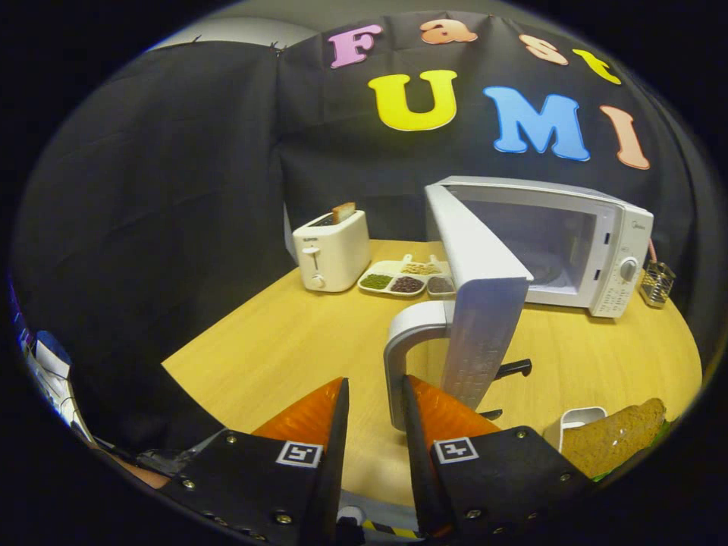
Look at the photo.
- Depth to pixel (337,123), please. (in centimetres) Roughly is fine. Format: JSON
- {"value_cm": 78}
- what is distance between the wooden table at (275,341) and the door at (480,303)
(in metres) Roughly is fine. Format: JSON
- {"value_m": 0.42}
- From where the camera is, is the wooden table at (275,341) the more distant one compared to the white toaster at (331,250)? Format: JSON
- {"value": false}
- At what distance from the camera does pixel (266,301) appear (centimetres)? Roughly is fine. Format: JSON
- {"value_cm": 59}
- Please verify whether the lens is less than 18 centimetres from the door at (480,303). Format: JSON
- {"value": true}
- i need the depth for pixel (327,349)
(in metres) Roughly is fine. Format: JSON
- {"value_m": 0.39}
